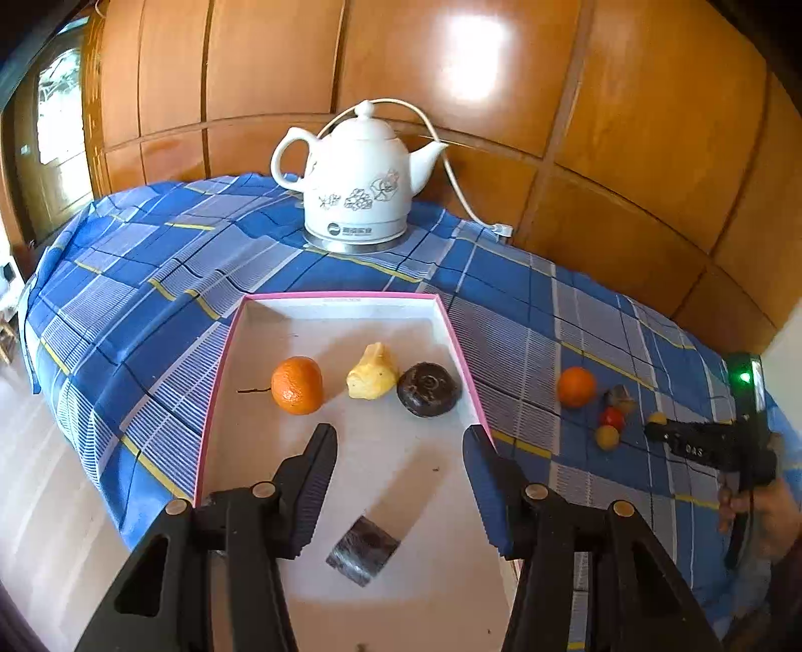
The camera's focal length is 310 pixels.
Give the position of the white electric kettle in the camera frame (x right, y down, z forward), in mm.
(-44, -197, 323)

